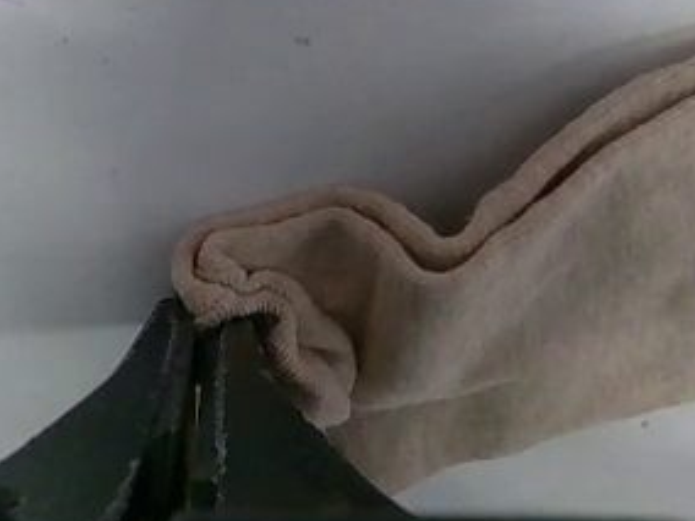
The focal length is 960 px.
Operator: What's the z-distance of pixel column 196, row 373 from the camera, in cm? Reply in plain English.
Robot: The distance between the lens and pixel column 196, row 373 is 11.5 centimetres.
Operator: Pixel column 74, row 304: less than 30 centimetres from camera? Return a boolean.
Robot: True
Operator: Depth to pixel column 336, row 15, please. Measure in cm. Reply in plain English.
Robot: Pixel column 336, row 15 has a depth from the camera of 12.5 centimetres.
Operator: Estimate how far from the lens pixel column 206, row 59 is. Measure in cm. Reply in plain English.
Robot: Looking through the camera, pixel column 206, row 59 is about 12.4 centimetres away.
